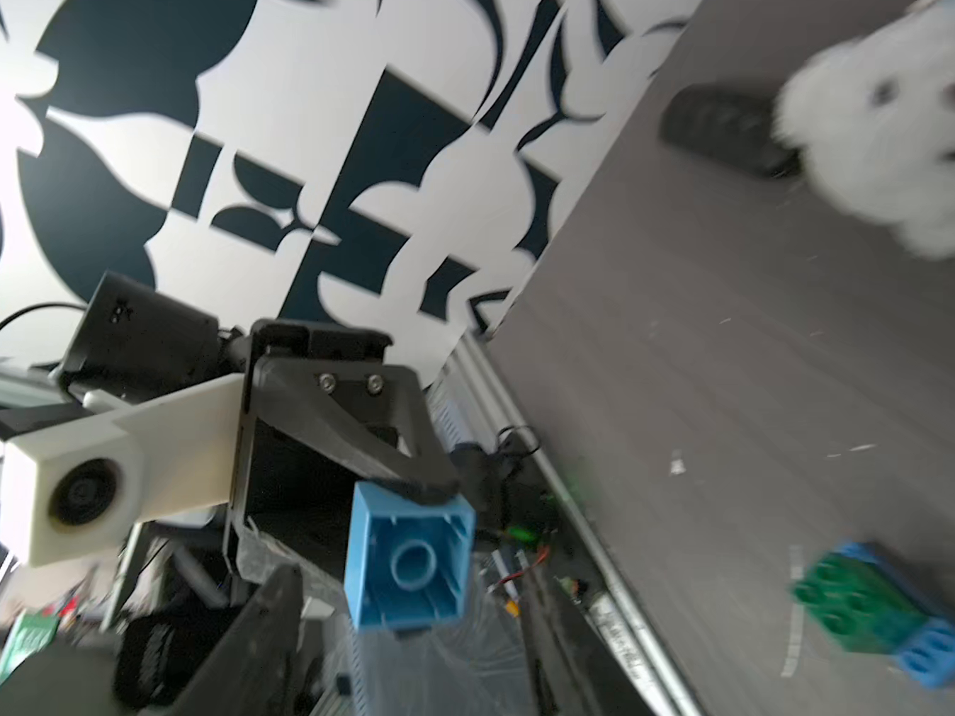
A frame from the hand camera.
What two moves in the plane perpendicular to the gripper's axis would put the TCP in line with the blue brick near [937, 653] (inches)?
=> right 10.7 inches and down 6.7 inches
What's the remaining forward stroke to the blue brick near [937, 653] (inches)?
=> 3.5 inches
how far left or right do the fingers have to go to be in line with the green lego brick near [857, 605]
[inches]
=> right 8.8 inches
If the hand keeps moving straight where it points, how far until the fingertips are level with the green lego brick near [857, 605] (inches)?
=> 3.8 inches
